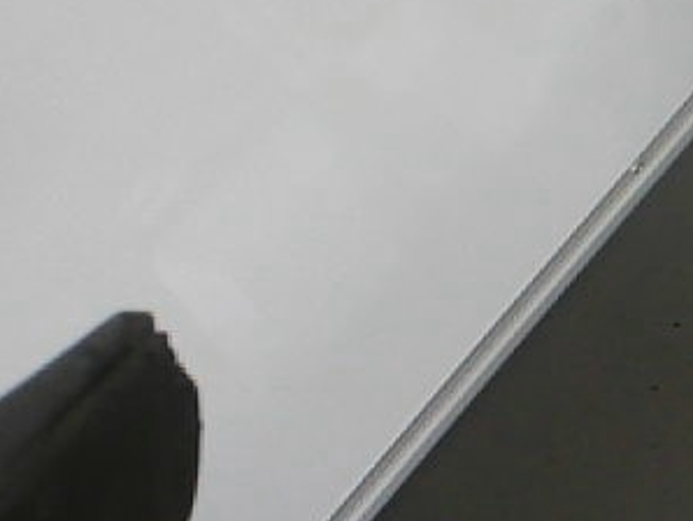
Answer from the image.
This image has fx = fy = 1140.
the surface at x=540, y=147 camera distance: 46.1 cm
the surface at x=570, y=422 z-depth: 112.5 cm
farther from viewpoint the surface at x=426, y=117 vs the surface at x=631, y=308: the surface at x=631, y=308
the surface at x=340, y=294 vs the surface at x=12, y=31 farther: the surface at x=340, y=294
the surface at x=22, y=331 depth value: 38.3 cm
